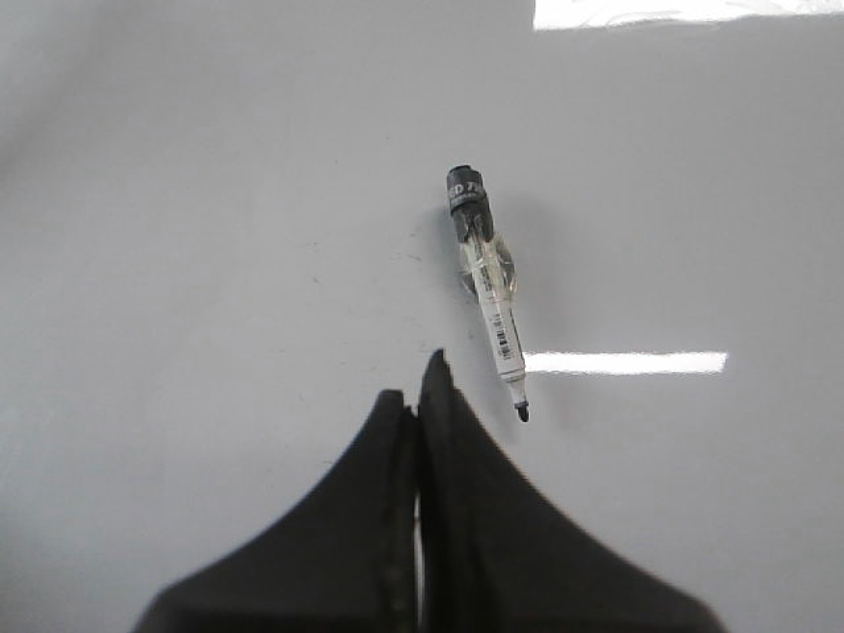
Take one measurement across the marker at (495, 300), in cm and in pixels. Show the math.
Actual size ≈ 13.4 cm
Opposite edges: (458, 166), (528, 415)
Size in the image = √((528 - 458)² + (415 - 166)²) = 259 px
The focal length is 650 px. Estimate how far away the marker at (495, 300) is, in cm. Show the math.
Distance = focal length · actual size / size in the image = 650 · 13.4 / 259 = 33.6 cm
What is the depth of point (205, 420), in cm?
35.4
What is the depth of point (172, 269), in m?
0.369
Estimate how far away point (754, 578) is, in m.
0.325
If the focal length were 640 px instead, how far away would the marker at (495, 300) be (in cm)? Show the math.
Distance = focal length · actual size / size in the image = 640 · 13.4 / 259 = 33.1 cm
